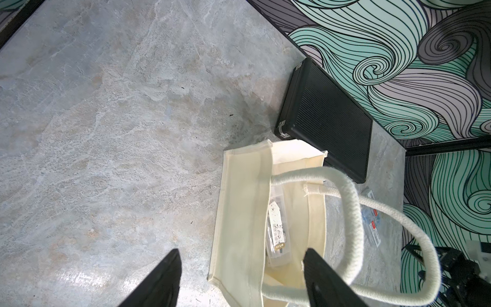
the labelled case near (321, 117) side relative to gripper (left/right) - Right
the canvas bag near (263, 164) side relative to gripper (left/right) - Right
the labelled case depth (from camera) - 0.440 m
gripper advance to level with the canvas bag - 0.151 m
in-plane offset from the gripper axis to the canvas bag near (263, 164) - Right 0.030 m, down 0.032 m
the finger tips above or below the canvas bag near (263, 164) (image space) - Below
